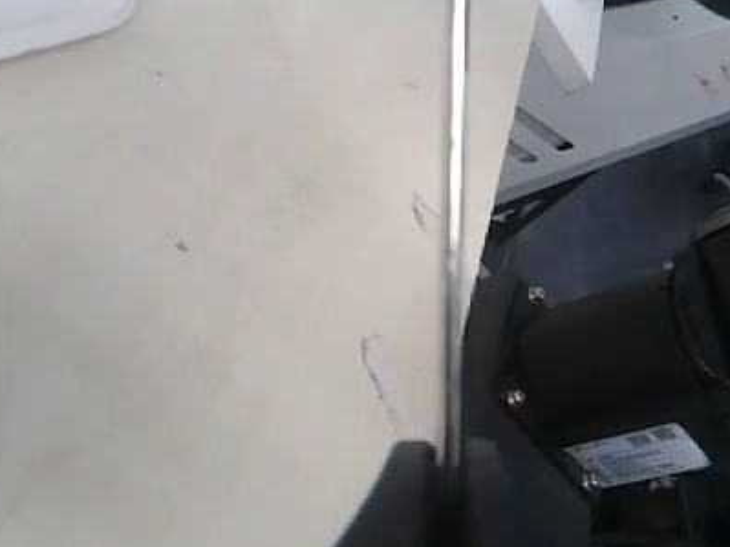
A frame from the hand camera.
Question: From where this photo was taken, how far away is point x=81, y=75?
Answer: Looks like 32.3 cm.

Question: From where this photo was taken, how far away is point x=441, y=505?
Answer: Looks like 9.9 cm.

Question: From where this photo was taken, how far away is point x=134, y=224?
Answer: Looks like 31.8 cm.

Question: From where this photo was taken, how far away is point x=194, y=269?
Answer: Looks like 33.0 cm.

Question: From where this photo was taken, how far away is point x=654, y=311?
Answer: Looks like 39.2 cm.

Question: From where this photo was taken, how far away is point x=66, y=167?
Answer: Looks like 30.5 cm.

